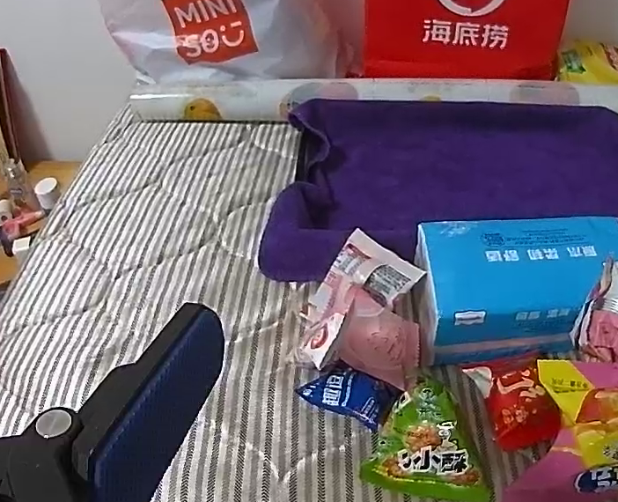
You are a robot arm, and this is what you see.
viewer distance to point (x=86, y=418) (inches) = 3
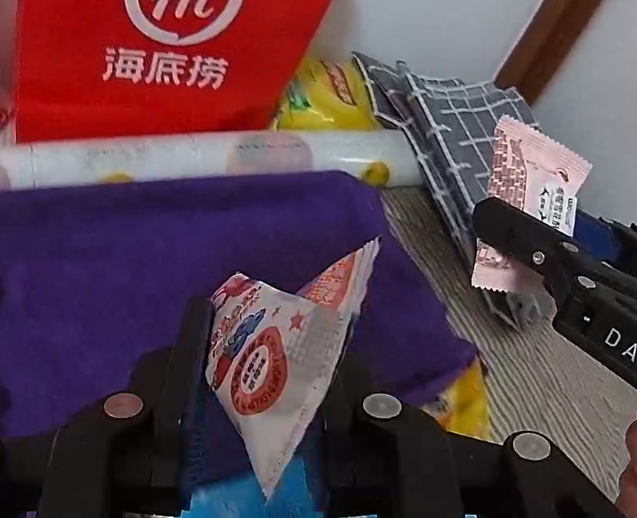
viewer distance to point (x=97, y=50) (inches) = 12
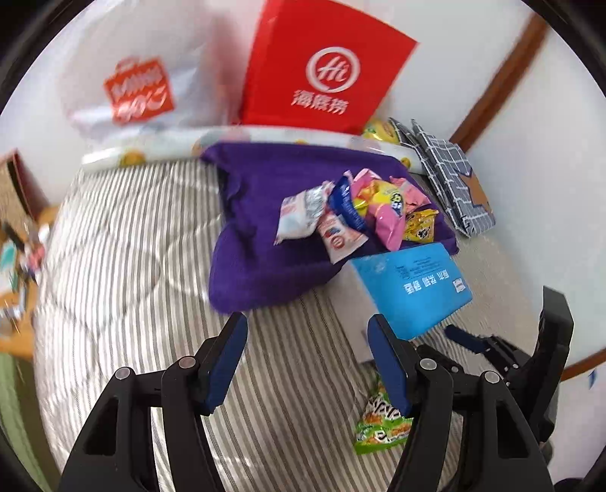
viewer distance to point (x=344, y=263) (inches) = 9
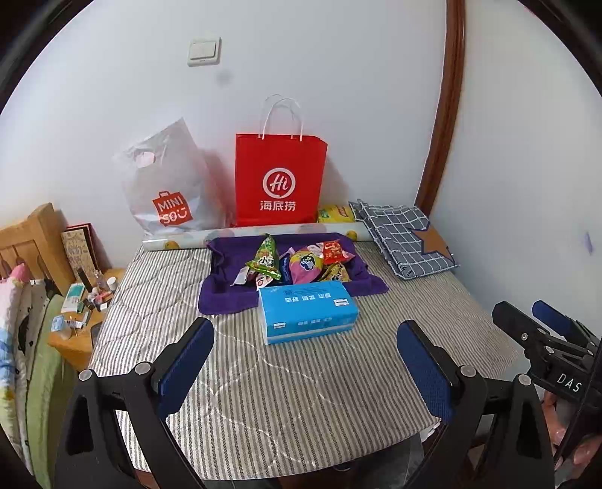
viewer distance to point (x=203, y=231) (inches) = 22
